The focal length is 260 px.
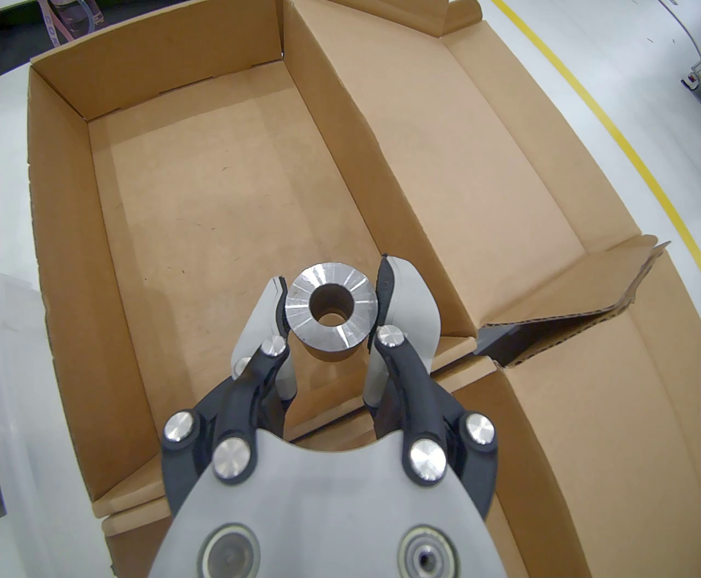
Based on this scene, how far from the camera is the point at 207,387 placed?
0.603 ft

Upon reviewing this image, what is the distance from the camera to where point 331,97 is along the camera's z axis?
19.7 cm

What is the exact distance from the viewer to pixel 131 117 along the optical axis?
0.771 feet

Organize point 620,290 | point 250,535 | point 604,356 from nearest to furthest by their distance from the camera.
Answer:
point 250,535 → point 620,290 → point 604,356

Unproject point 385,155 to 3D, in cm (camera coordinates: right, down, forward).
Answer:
(2.7, -7.6, 16.2)

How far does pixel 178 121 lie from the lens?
236 millimetres

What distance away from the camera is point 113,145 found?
22.7 cm

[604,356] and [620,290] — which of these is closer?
[620,290]

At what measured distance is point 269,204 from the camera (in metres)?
0.22

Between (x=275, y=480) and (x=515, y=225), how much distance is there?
0.21m

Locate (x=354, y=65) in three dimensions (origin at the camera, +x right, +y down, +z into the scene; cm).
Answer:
(0.9, -15.6, 18.7)

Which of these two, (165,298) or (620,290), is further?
(165,298)

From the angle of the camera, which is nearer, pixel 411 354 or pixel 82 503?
pixel 411 354

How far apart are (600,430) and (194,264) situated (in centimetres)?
30.1

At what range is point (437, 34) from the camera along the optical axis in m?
0.29

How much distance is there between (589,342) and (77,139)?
435 mm

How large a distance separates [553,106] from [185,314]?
415mm

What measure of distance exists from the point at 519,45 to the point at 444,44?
1486 millimetres

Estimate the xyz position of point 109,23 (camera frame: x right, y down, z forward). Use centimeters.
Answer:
(-50.7, -55.8, 50.6)

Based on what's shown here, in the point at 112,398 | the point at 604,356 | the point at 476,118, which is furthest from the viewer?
the point at 476,118

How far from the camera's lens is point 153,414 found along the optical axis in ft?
0.58

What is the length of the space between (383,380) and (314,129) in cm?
23.4

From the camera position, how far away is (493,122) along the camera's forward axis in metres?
0.26
